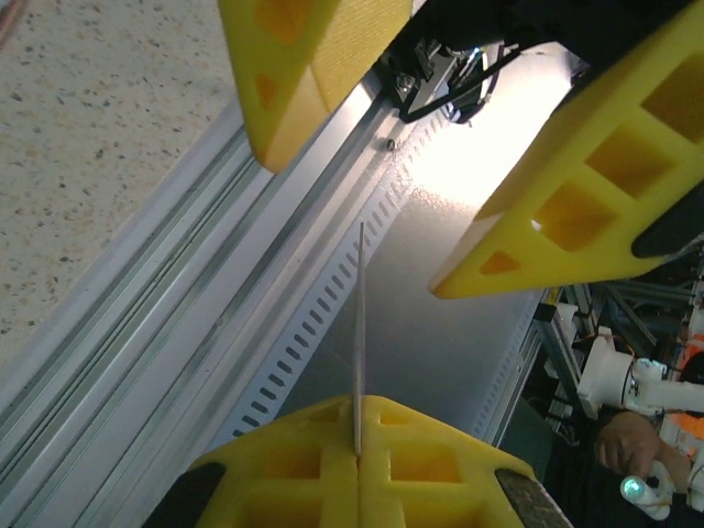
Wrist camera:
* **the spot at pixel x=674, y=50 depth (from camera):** 2.5 inches
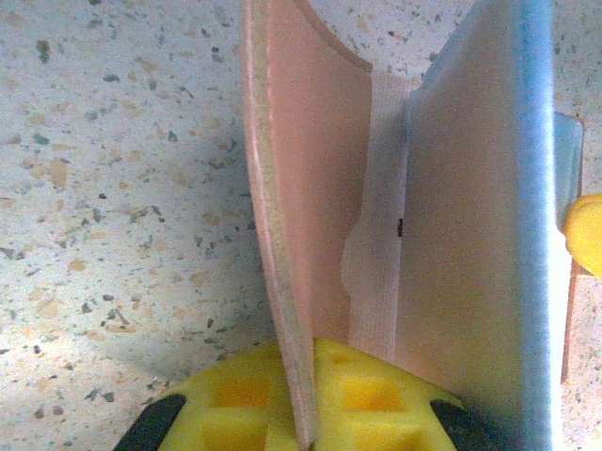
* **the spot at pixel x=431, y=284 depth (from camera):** 3.2 inches
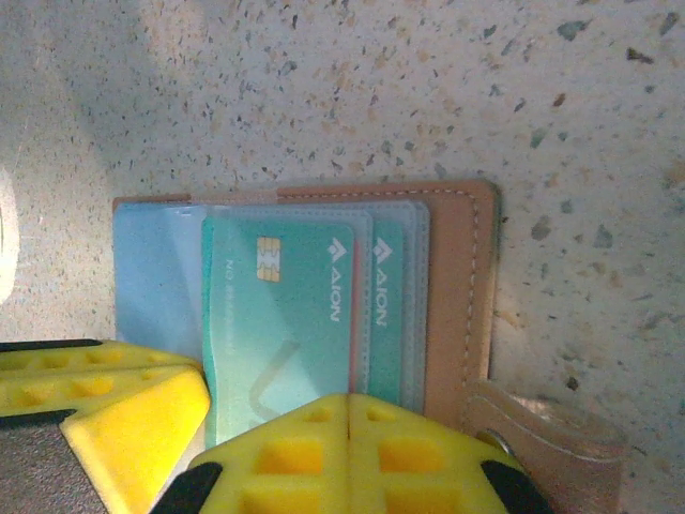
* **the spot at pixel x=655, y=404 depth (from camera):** 2.6 inches
